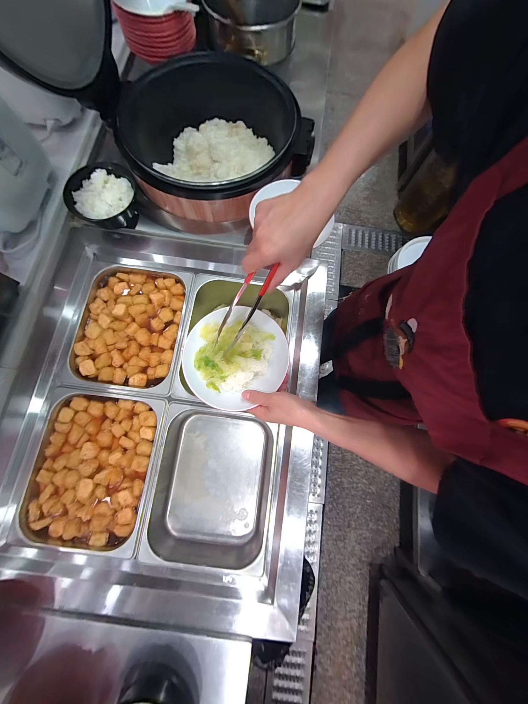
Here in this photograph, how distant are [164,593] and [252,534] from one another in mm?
191

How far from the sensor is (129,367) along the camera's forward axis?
546 mm

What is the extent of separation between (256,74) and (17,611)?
132.0cm

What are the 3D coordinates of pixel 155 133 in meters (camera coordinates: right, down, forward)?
(-0.332, -0.668, 0.690)

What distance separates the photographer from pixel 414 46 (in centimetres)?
23.7

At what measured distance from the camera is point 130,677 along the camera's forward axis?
0.399m

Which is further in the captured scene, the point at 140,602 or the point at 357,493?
the point at 357,493

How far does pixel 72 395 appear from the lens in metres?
0.521

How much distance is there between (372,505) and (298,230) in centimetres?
141.8

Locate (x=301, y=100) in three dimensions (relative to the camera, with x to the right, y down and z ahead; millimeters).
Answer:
(317, -2128, 1907)

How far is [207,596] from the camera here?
0.440 meters

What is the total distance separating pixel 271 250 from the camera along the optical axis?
0.281 m

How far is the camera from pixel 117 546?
45.8 centimetres

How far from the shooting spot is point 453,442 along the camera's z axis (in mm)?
197

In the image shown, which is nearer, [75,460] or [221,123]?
[75,460]

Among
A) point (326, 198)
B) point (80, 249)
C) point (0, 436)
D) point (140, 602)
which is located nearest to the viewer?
point (326, 198)

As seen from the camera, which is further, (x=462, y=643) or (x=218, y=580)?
(x=462, y=643)

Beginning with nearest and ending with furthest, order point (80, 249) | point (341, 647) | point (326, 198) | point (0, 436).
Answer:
point (326, 198) → point (0, 436) → point (80, 249) → point (341, 647)

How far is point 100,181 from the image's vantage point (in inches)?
22.14

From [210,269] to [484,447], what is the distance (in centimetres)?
59.8

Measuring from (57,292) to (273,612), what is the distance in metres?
0.863

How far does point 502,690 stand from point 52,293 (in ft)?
5.435

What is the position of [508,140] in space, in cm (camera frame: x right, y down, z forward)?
(17.2, -14.9, 15.9)
